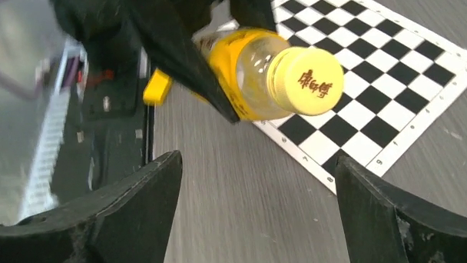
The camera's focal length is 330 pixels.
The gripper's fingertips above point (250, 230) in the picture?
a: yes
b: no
a: yes
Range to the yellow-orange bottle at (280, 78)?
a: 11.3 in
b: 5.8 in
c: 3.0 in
b: 5.8 in
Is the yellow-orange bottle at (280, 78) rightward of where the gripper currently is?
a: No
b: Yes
b: Yes
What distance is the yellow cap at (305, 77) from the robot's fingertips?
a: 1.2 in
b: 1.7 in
b: 1.7 in
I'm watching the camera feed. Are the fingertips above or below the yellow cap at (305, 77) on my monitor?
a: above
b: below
b: below
